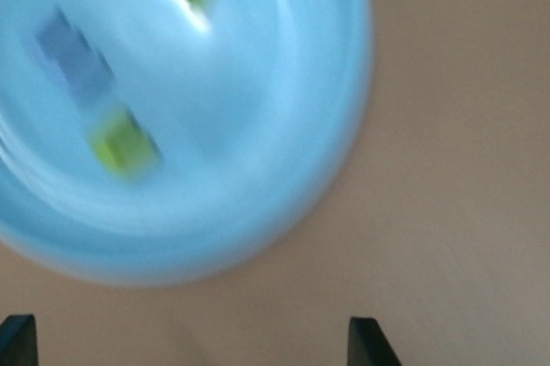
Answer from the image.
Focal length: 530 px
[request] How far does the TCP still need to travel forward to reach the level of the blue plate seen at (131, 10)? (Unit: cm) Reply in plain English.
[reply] Only counting the approach direction, the blue plate is forward of the fingertip plane by 8.3 cm.
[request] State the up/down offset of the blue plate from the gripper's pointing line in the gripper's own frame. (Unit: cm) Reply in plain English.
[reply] In the eye-in-hand camera, the up/down gap between the gripper's aim and the blue plate is 11.6 cm up.
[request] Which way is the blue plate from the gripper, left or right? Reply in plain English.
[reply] To reach the blue plate, the hand has to go left.
